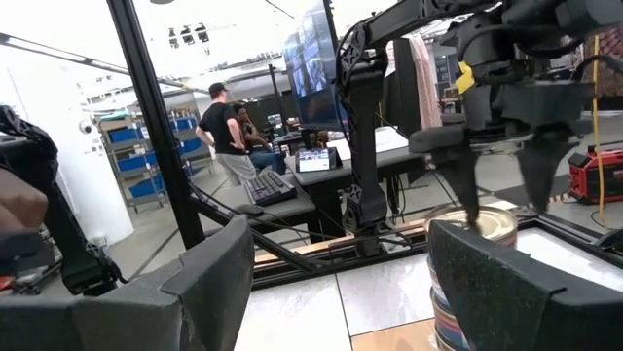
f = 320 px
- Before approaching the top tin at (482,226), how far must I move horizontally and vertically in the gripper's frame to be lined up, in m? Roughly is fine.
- right: 0.15 m and down: 0.10 m
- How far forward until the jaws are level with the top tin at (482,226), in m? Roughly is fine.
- 0.17 m
